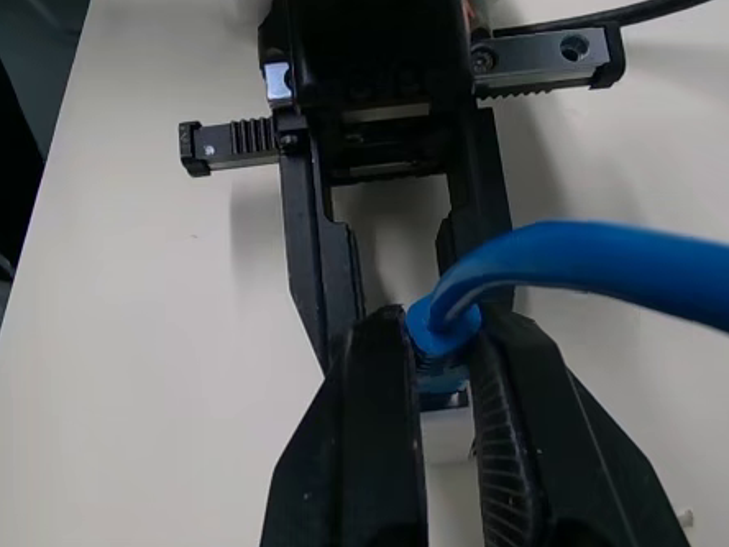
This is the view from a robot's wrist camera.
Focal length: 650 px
Q1. Say the depth of the point at (33, 263). Tell me briefly.
A1. Estimated at 19.8 cm.

Q2. Distance from the point at (33, 263) to the point at (381, 314)? Answer in a sentence.
A2. My estimate is 15.2 cm.

Q3. Which is nearer in depth, the point at (549, 449) or the point at (381, 314)? Answer in a sentence.
A3. The point at (549, 449) is in front.

Q4. The point at (506, 255) — depth? Answer in a sentence.
A4. The depth is 6.1 cm.

